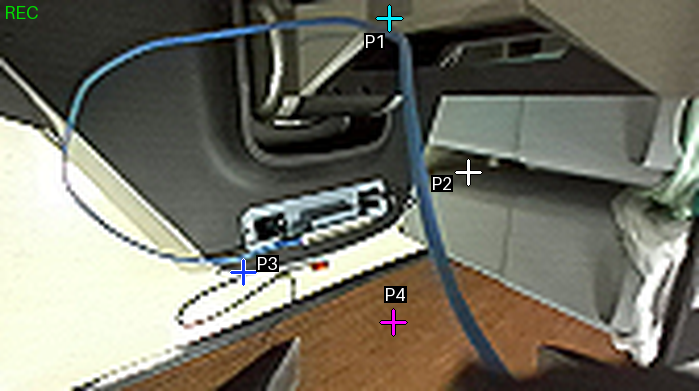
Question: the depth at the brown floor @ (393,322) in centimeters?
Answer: 114.7 cm from the camera.

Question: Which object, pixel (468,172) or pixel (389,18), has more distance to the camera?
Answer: pixel (468,172)

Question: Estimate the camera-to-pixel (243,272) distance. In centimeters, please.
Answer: 43.1 cm, roughly.

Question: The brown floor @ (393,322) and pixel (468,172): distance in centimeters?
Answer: 50.0 cm

